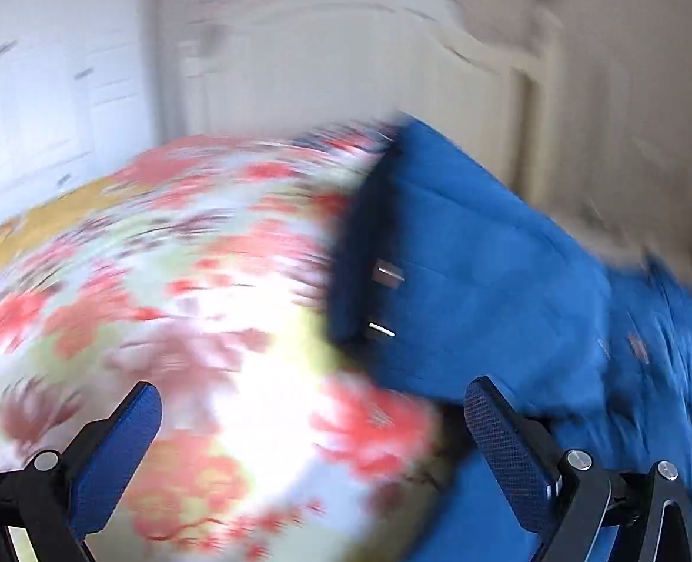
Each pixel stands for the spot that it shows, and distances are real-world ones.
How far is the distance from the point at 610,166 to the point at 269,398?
1060mm

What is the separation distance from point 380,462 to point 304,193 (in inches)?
9.29

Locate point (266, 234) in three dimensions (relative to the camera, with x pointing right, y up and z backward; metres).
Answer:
(-0.057, 0.034, -0.258)

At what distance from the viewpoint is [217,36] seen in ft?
3.978

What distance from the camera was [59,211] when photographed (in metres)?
0.933

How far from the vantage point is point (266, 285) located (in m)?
0.218

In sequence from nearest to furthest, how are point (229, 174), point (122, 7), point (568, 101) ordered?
point (229, 174), point (568, 101), point (122, 7)

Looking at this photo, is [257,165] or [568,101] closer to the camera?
[257,165]

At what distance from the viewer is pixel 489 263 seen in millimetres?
184

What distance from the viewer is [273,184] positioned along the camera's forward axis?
1.112 ft

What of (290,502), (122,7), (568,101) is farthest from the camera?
(122,7)

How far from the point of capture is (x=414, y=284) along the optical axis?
0.607 ft

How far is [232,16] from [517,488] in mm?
1604

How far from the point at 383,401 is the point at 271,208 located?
0.181 meters

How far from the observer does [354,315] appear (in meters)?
0.196

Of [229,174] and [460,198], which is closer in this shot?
[460,198]

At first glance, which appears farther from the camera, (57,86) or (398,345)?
(57,86)

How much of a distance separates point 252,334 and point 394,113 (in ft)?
3.358

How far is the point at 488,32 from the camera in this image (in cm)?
79.0

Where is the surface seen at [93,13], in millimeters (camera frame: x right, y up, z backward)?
(-1220, 1362, -1107)

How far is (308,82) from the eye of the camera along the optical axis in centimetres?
112.7

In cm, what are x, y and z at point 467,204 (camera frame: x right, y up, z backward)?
(6.7, 4.1, -18.8)

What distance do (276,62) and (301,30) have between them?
6.64 inches
